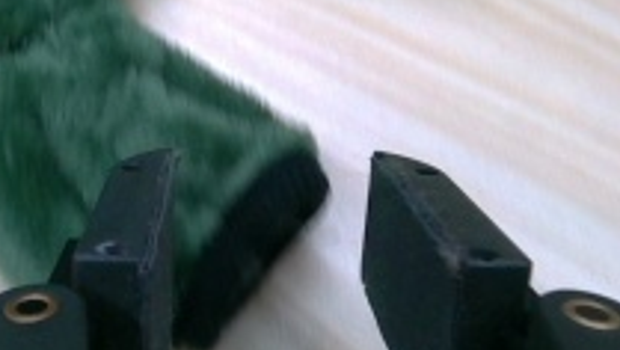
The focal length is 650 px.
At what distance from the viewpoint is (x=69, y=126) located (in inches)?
5.04

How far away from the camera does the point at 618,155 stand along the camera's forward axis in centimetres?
15.8

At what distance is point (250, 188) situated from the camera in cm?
12.1

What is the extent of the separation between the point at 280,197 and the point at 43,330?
67 millimetres

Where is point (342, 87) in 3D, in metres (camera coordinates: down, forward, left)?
(-0.022, 0.163, -0.007)

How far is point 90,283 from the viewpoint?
0.228ft

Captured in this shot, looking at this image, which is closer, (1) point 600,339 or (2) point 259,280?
(1) point 600,339

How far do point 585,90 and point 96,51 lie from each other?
0.117 metres

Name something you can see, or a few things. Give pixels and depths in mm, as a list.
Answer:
- dark green fuzzy cloth (54, 51): 145 mm

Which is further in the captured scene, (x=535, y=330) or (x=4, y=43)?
(x=4, y=43)

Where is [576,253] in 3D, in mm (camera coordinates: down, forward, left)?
(16, 146, -55)

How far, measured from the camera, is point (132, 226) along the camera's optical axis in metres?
0.076

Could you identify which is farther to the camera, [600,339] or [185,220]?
[185,220]

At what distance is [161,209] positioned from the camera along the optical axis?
81 mm

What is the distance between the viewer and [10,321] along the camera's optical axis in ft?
0.205

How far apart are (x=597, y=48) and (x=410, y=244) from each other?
0.361ft

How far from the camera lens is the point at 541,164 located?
15.6 centimetres

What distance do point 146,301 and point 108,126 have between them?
0.068 metres
